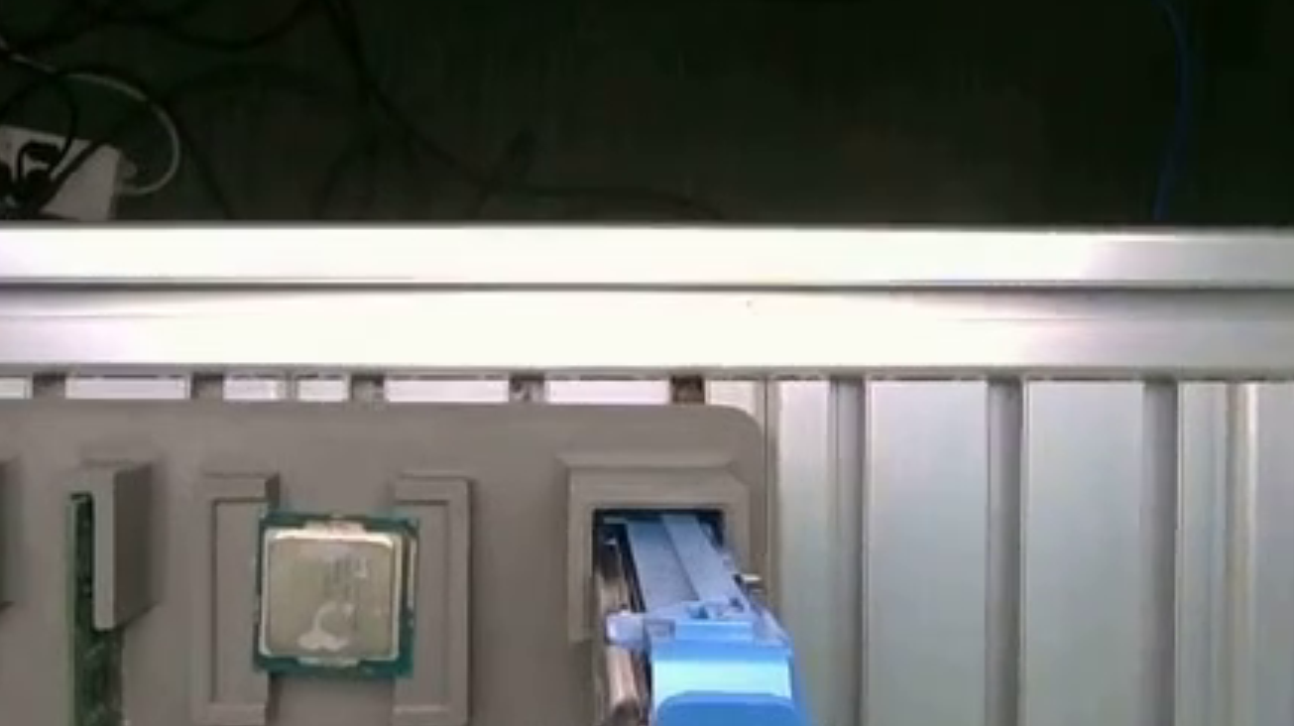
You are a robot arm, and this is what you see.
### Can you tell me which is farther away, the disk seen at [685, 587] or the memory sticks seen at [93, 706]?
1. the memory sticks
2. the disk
1

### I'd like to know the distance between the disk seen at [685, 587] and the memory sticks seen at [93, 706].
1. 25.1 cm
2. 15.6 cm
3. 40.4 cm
2

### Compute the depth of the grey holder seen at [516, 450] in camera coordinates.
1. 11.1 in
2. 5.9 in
1

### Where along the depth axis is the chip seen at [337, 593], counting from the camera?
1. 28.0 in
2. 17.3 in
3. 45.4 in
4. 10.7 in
4

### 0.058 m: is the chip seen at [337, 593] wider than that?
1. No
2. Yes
1

